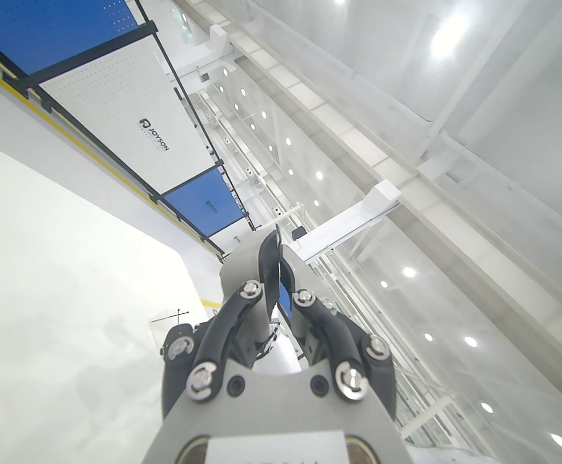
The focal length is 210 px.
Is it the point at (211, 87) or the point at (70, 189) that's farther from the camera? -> the point at (211, 87)
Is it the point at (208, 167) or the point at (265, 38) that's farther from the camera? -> the point at (265, 38)
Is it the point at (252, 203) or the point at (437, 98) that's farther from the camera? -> the point at (252, 203)
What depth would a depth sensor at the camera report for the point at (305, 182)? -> 5.60 meters
